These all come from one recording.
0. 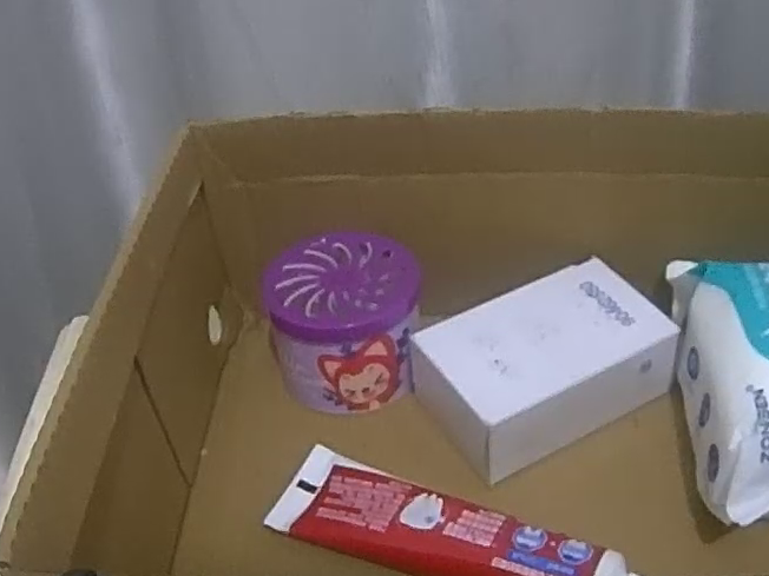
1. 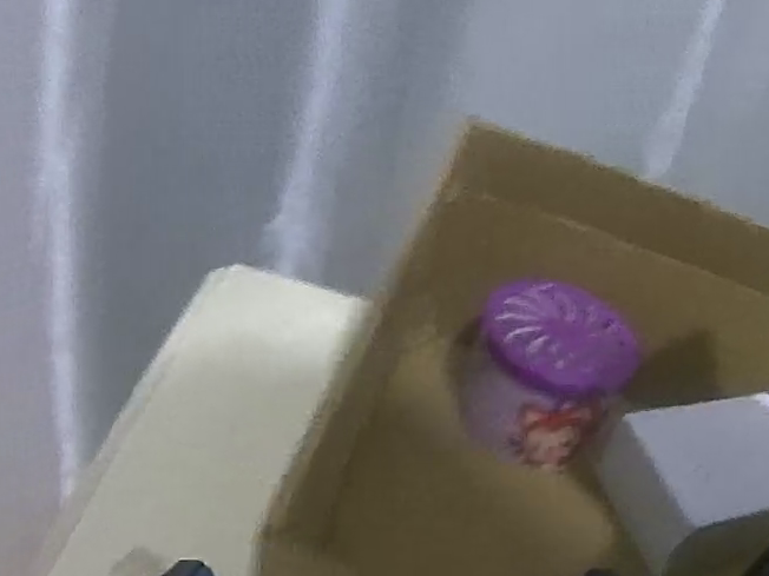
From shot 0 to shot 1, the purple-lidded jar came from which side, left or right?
left
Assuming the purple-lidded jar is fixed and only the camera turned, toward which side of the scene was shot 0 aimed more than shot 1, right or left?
right
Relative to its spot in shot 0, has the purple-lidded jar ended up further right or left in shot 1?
right
